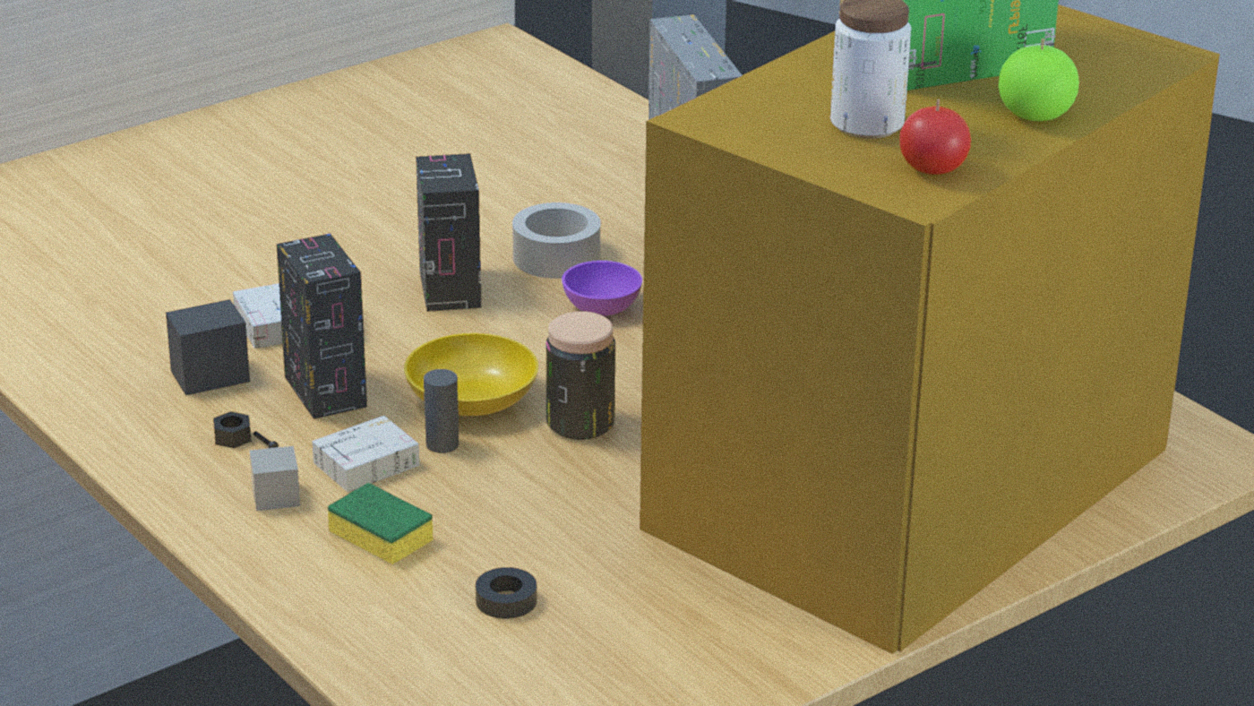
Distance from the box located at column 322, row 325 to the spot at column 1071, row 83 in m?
0.85 meters
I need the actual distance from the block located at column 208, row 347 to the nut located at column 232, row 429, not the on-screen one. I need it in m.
0.13 meters
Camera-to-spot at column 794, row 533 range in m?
2.48 meters
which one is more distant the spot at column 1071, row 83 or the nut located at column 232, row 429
The nut located at column 232, row 429
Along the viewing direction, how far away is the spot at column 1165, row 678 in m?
3.87 meters
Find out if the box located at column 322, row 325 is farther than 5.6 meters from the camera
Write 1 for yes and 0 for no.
0
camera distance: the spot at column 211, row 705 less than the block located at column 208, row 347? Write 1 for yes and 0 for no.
0
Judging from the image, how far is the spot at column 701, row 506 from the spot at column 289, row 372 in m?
0.55 meters
